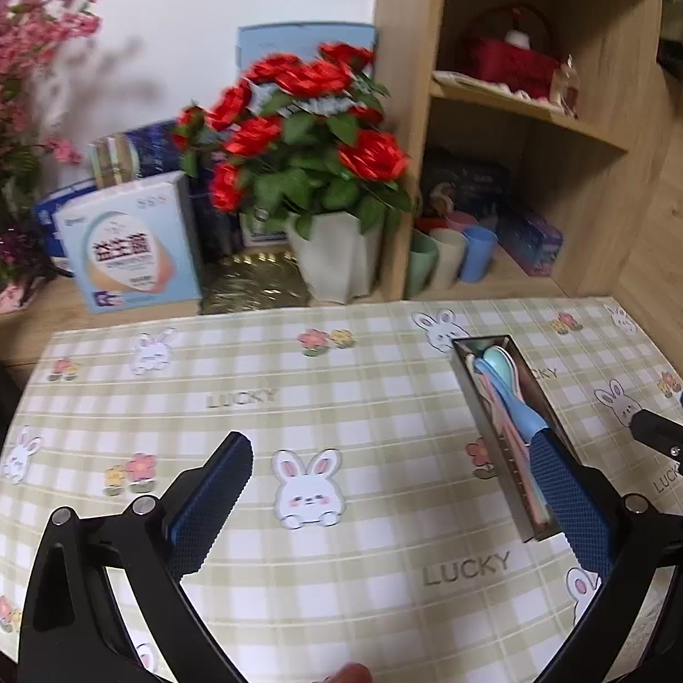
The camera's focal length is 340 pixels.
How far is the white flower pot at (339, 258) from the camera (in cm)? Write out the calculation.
Real size ≈ 13.6 cm
Edge pixels: (294, 253), (377, 260)
Size in pixels = sqrt((377 - 294)^2 + (260 - 253)^2) = 83 px
Depth = focal length * real size / size in pixels = 340 * 13.6 / 83 = 55.7 cm
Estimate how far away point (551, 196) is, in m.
0.709
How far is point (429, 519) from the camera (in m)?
0.316
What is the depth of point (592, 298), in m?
0.681
